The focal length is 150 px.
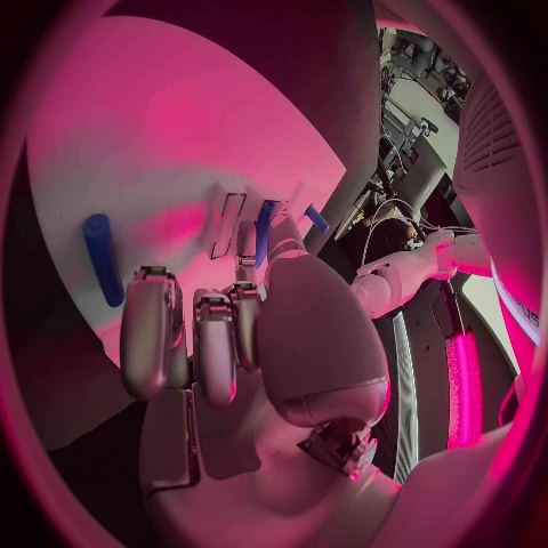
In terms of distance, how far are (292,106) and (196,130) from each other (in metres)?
0.076

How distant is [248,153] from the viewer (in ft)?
0.323

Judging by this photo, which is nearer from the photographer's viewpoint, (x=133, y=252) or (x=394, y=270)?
(x=133, y=252)

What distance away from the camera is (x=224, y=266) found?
0.176m

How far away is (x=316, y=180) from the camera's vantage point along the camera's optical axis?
204 millimetres

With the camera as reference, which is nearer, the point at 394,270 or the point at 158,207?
the point at 158,207

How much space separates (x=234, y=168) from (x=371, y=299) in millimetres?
349

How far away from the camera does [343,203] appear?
437 mm

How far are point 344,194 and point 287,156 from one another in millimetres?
330

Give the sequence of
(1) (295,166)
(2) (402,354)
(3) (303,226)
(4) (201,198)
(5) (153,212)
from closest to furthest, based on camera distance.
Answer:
(5) (153,212) < (4) (201,198) < (1) (295,166) < (3) (303,226) < (2) (402,354)

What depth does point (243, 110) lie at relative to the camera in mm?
72

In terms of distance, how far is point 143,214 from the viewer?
69 mm

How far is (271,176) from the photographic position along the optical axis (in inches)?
5.22

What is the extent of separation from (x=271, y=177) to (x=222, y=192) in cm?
5.7

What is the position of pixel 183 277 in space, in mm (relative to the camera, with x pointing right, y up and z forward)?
(-83, -3, 133)

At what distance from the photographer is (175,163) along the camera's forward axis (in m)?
0.067

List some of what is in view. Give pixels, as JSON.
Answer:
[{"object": "blue rod", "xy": [102, 259]}]

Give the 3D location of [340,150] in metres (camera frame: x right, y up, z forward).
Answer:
(0.111, 0.155, 0.197)
